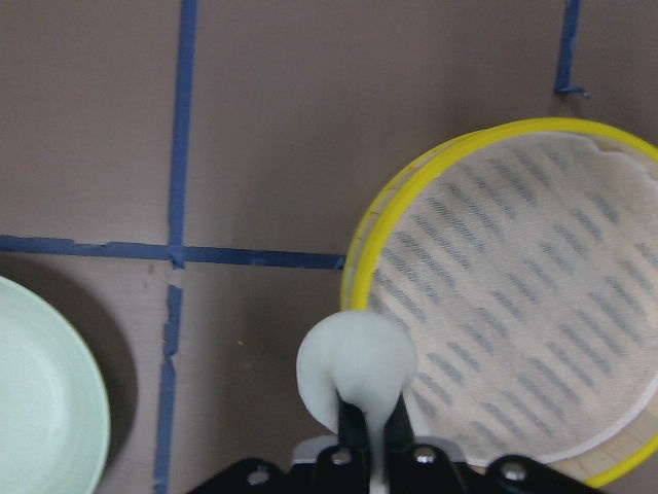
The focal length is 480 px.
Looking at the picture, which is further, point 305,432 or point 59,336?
point 305,432

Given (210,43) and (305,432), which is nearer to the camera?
(210,43)

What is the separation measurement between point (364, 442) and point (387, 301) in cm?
16.8

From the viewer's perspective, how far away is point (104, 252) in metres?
0.307

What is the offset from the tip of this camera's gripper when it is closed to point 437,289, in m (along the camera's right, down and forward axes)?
(0.053, -0.032, 0.136)

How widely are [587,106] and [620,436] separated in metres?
0.219

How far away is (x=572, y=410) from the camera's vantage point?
1.019 feet

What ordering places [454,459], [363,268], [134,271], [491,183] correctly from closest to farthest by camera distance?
[454,459]
[363,268]
[491,183]
[134,271]

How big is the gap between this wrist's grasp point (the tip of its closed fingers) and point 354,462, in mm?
48

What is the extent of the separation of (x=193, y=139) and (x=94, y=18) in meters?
0.094

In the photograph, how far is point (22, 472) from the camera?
0.314 metres

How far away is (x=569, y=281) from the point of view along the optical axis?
0.998 feet

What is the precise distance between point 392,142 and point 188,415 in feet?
0.750

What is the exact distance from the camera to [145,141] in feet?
0.993

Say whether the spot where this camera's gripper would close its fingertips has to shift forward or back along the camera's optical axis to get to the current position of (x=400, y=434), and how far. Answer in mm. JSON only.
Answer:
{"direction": "back", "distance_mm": 32}

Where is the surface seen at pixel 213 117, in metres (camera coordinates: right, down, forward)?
(-0.076, -0.084, 0.305)

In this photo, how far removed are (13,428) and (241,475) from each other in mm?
286

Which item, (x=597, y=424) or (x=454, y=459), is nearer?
(x=454, y=459)

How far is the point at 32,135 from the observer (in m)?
0.297

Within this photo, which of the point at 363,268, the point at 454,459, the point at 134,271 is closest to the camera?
the point at 454,459

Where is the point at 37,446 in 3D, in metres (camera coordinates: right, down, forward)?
(-0.194, 0.130, 0.313)

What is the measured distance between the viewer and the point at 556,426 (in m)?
0.310

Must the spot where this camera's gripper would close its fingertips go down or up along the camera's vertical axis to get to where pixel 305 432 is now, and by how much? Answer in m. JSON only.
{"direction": "down", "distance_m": 0.070}

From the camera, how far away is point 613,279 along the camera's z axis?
1.005 ft

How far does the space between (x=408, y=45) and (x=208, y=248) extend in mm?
186

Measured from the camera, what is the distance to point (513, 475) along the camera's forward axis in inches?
4.10

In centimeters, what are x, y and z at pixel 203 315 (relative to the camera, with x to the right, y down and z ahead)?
(-8.5, 4.4, 31.7)
